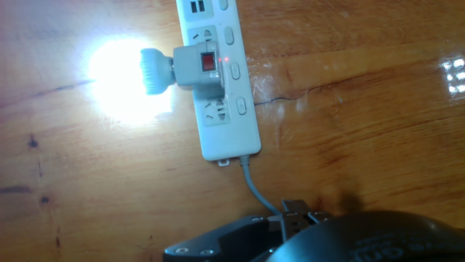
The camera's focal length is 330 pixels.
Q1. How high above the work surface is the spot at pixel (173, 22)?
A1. Approximately 0.0 inches

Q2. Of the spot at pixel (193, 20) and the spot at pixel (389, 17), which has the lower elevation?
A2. The spot at pixel (389, 17)

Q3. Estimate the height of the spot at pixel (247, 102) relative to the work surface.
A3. Approximately 1.0 inches

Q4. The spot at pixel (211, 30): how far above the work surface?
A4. Approximately 1.3 inches

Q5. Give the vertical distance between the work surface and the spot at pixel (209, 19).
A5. Approximately 1.3 inches

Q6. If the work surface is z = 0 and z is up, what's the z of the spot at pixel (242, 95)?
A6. Approximately 1.0 inches

